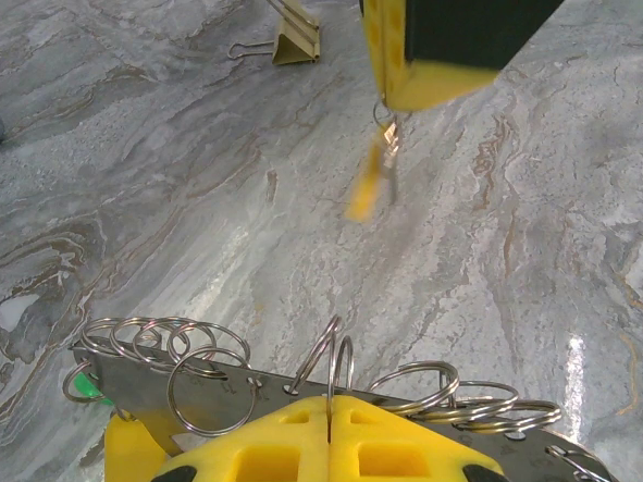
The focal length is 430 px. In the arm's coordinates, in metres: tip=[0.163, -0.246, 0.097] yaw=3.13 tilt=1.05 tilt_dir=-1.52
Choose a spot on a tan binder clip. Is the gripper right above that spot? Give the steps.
Tan binder clip: pixel (294, 42)
Spot straight below the gripper: (349, 477)
Gap right in the image ≈ -0.028 m
Gap up in the image ≈ 0.265 m
Image right, in the arm's axes = (cos(yaw), sin(yaw)) = (cos(3.13), sin(3.13)) = (-1.000, 0.012)
Image up, in the arm's axes = (-sin(yaw), cos(yaw)) = (-0.012, -1.000)
Move = gap right × image right + gap up × image up = -0.028 × (-1.000, 0.012) + 0.265 × (-0.012, -1.000) = (0.025, -0.265) m
Target = tip + move = (0.163, -0.246) + (0.025, -0.265) = (0.188, -0.511) m
Length of the move = √(0.025² + (-0.265)²) = 0.266 m
Lined up (within 0.02 m)? 0.266 ≥ 0.02, so no
